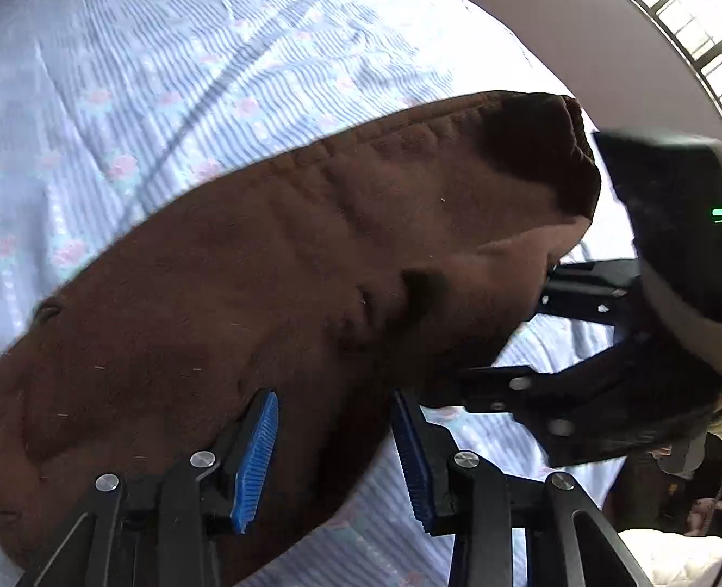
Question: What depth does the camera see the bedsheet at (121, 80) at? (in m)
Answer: ~0.185m

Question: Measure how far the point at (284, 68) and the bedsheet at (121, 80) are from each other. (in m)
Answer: ~0.148m

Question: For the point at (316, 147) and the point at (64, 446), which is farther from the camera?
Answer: the point at (316, 147)

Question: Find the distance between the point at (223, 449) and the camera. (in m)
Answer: ~0.077m

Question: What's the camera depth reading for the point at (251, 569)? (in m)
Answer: ~0.137m

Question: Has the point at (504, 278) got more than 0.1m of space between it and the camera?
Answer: yes

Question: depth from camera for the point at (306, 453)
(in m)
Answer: ~0.159m

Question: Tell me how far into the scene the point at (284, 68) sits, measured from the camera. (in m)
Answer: ~0.246m

